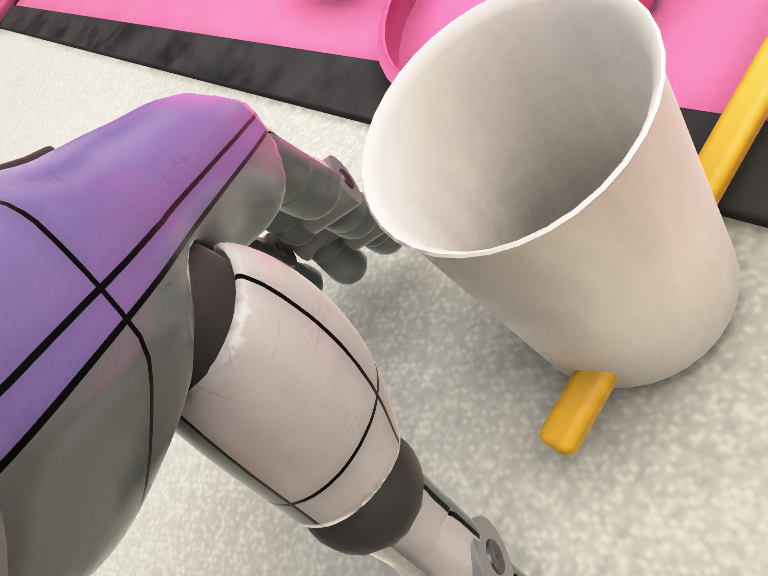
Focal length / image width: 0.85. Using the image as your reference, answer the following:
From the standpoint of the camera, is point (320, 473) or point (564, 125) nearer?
point (320, 473)

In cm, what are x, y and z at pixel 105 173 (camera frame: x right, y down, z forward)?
(-3.5, -1.5, 8.4)

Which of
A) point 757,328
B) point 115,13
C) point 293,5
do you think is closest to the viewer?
point 757,328

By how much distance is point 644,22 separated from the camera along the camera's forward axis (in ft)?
0.38

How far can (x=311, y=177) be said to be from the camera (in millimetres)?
159

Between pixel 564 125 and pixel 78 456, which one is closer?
pixel 78 456

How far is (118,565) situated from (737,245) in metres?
0.25

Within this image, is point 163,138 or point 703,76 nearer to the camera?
point 163,138

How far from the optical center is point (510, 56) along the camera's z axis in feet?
0.50

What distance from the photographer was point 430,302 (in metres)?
0.23

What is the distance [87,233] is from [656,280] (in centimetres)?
10.8

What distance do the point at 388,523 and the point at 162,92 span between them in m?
0.39

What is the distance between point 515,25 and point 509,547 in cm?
13.4

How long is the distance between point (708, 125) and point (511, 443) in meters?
0.11

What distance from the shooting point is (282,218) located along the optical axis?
0.650ft

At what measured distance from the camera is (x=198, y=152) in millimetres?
103

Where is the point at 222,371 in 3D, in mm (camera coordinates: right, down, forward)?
(-21, 11, 87)

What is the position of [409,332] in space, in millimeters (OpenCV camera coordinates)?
(9, 16, 231)

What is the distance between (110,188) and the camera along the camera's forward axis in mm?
81

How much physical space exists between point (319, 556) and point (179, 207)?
0.519ft

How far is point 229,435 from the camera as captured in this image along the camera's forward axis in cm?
9.2

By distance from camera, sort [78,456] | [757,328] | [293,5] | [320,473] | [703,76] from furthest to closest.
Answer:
[293,5] → [703,76] → [757,328] → [320,473] → [78,456]

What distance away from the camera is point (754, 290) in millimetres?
172
